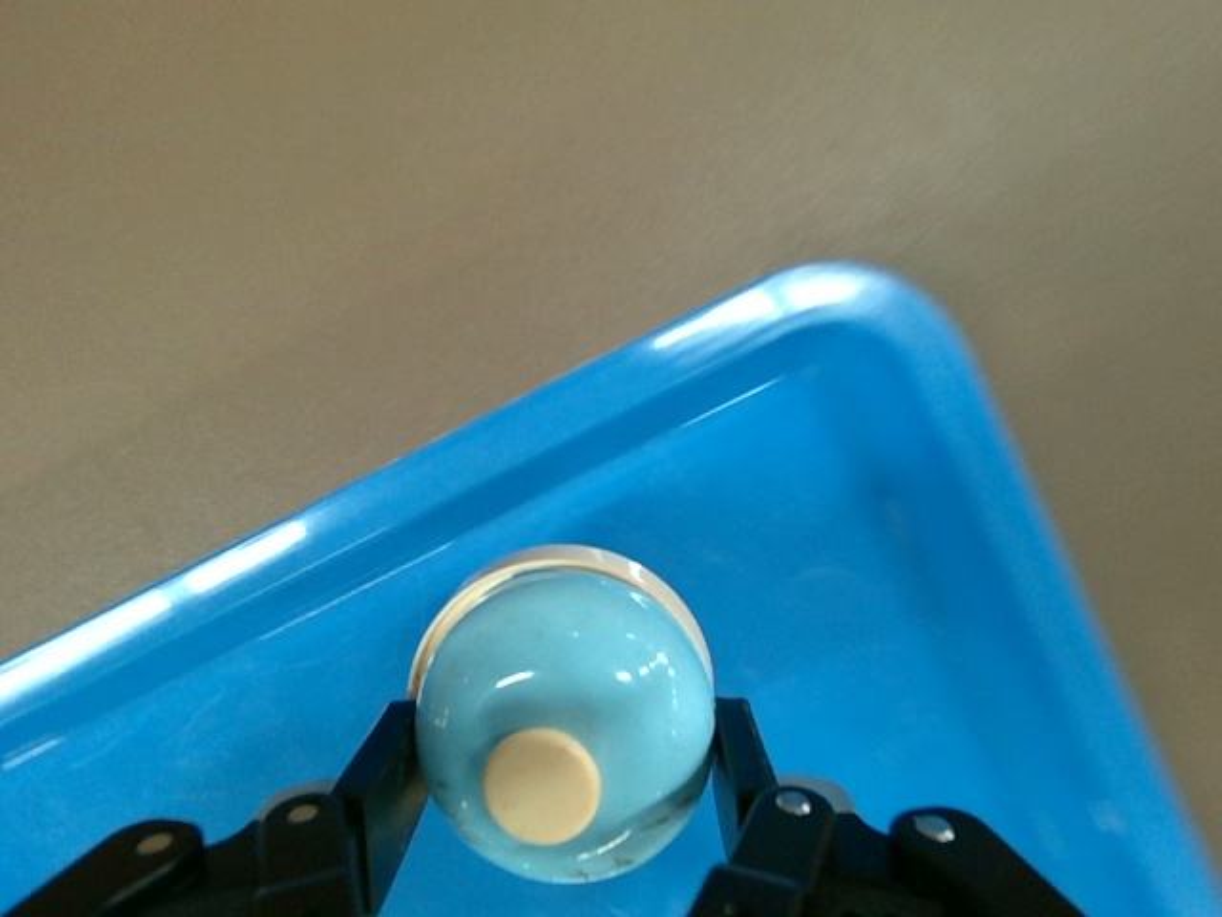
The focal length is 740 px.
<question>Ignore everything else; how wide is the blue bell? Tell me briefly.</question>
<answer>The blue bell is roughly 56 millimetres across.</answer>
